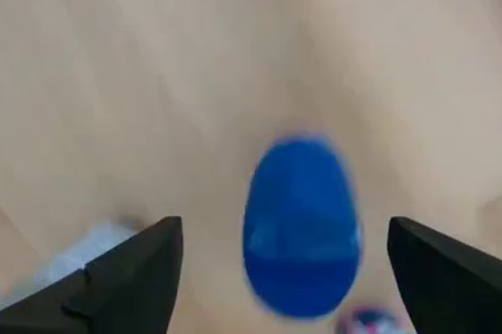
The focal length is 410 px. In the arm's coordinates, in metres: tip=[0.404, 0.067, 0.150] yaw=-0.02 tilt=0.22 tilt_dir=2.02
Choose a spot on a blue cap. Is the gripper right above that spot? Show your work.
Blue cap: at (301, 241)
Where the gripper would land: (293, 204)
Offset right in the image ≈ 0.003 m
Offset up in the image ≈ -0.011 m
Image right, in the arm's axes = (cos(yaw), sin(yaw)) = (cos(-0.02), sin(-0.02)) = (1.000, -0.020)
Image up, in the arm's axes = (-sin(yaw), cos(yaw)) = (0.020, 1.000)
Move = offset right · image right + offset up · image up = 0.003 · (1.000, -0.020) + (-0.011) · (0.020, 1.000) = (0.003, -0.011) m
New position = tip + move = (0.404, 0.067) + (0.003, -0.011) = (0.407, 0.056) m
Length of the move = √(0.003² + (-0.011)²) = 0.011 m
Lined up (within 0.02 m)? 0.011 < 0.02, so yes
